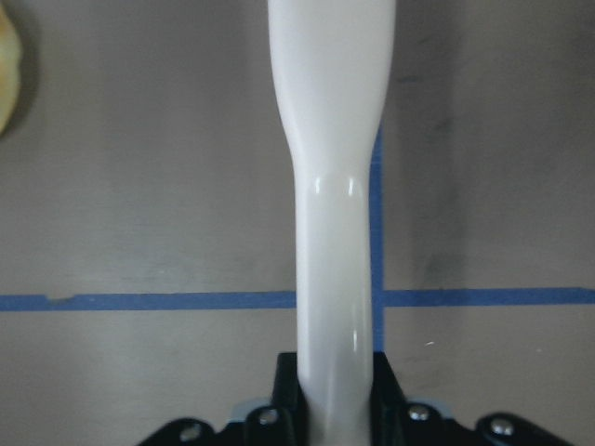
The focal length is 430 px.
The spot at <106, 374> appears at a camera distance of 25.7 cm.
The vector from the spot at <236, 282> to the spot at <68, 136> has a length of 12.3 cm.
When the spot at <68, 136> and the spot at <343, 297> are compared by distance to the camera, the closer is the spot at <343, 297>.
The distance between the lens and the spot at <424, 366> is 25.1 cm.
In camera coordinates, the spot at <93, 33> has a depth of 22.7 cm.
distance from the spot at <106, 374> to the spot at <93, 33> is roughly 19.4 cm
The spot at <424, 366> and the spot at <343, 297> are 14.9 cm apart.
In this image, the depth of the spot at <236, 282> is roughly 24.6 cm.
